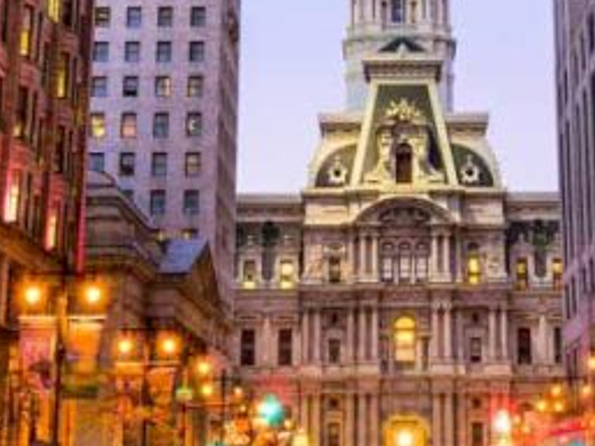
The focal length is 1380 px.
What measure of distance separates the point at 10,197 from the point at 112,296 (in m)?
16.6

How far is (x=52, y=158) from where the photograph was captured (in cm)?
6647

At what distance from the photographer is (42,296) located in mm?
62340

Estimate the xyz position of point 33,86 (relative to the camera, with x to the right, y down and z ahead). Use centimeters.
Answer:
(-1187, -619, 6323)

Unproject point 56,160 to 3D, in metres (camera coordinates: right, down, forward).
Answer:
(-11.63, -3.06, 68.05)

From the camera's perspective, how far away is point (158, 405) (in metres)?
68.8

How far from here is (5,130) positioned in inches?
2346

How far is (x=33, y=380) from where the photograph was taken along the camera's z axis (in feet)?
154

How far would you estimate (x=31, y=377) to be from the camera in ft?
154

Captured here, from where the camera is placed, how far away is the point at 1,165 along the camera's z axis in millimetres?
58938

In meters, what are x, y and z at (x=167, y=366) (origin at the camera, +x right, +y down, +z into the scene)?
(-5.53, 6.14, 60.35)

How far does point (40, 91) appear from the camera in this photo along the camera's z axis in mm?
64196

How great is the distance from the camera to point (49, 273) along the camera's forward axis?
6354 cm
